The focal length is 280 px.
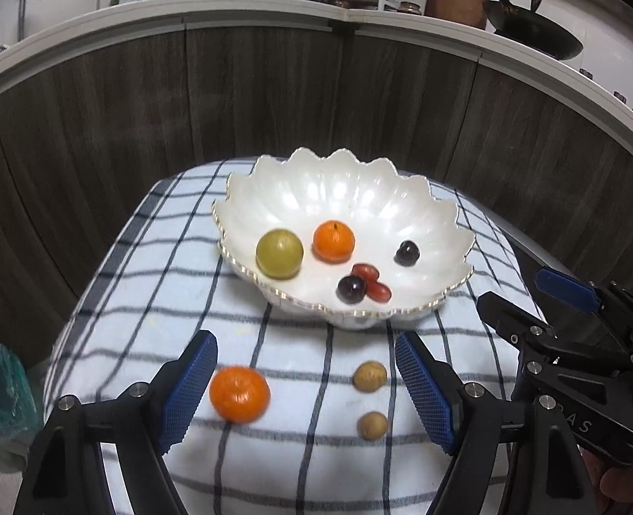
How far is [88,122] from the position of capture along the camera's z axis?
33.1 cm

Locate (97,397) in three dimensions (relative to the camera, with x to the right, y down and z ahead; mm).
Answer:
(-184, 118, 159)

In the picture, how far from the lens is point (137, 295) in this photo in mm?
247

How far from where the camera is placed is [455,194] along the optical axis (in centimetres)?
47.0

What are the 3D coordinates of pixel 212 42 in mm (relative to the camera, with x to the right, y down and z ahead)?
(-202, -430, 405)

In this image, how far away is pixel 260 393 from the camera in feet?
0.59

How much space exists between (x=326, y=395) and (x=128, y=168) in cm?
54.1

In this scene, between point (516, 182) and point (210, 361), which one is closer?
point (210, 361)

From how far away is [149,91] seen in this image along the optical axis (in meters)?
0.39

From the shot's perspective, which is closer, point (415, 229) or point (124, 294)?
point (124, 294)

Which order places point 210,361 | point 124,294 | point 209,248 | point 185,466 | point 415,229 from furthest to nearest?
1. point 415,229
2. point 209,248
3. point 124,294
4. point 185,466
5. point 210,361

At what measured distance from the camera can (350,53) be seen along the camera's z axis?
61.2 cm

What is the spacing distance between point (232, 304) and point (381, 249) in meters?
0.19

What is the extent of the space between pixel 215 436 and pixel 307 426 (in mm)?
71

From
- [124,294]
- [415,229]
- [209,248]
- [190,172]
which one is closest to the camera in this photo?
[124,294]

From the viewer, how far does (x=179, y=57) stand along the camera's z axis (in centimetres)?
38.3

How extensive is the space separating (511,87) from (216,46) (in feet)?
1.96

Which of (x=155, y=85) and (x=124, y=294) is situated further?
(x=155, y=85)

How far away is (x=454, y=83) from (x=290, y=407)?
25.60 inches

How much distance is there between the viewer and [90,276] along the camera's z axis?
19.47 inches

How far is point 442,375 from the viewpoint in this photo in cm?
8.1

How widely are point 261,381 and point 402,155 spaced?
0.65 metres

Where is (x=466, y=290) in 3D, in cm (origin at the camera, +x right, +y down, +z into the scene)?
(18.1, 4.0, 30.2)
